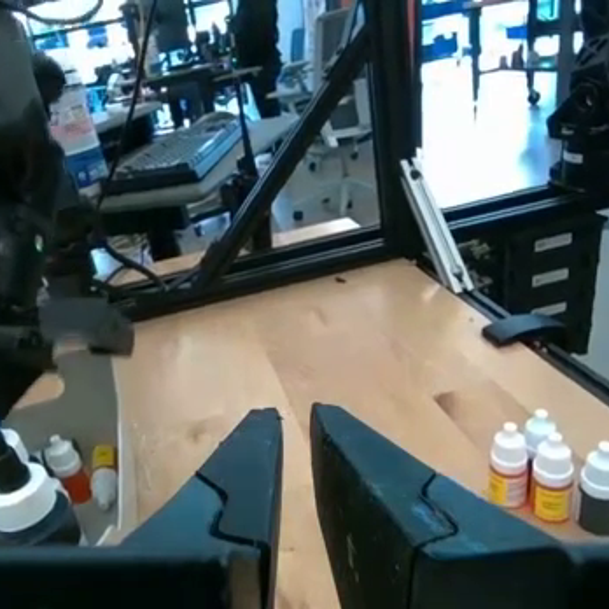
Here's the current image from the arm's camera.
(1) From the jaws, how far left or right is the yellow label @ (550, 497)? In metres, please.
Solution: About 0.145 metres right.
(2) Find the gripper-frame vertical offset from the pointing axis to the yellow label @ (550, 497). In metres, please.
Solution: Move 0.122 metres down.
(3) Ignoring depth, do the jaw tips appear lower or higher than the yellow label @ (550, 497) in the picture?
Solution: The jaw tips are higher in the picture.
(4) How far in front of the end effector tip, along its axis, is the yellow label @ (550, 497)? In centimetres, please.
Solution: The yellow label @ (550, 497): 13.7 centimetres.
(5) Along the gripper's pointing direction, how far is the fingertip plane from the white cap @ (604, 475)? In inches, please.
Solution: Something like 4.9 inches.
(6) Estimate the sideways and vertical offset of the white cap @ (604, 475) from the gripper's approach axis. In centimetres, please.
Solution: Move 15.9 centimetres right and 10.0 centimetres down.
